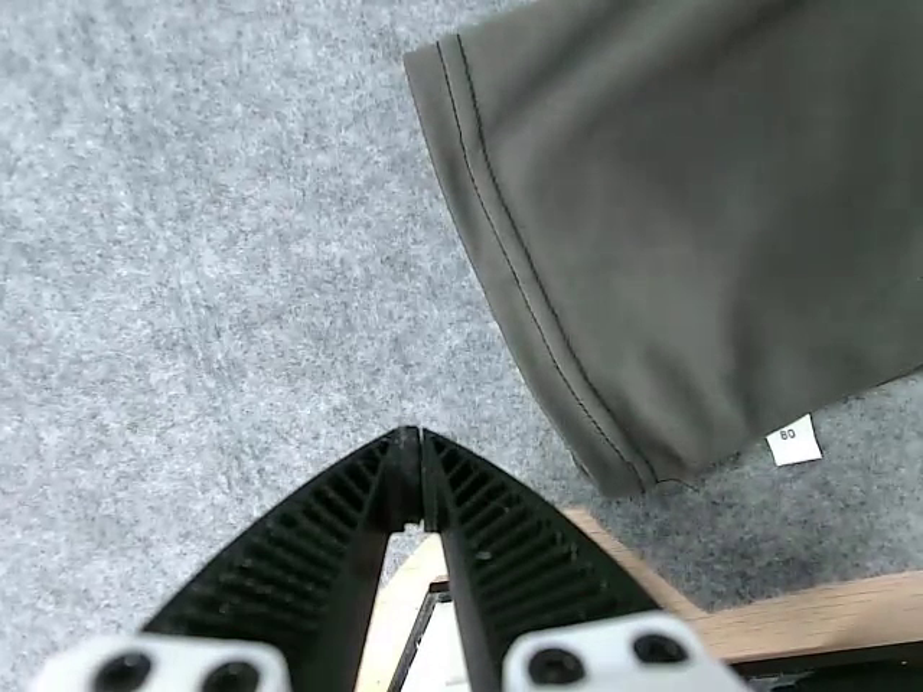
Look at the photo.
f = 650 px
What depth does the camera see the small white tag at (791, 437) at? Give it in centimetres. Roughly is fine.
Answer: 23cm
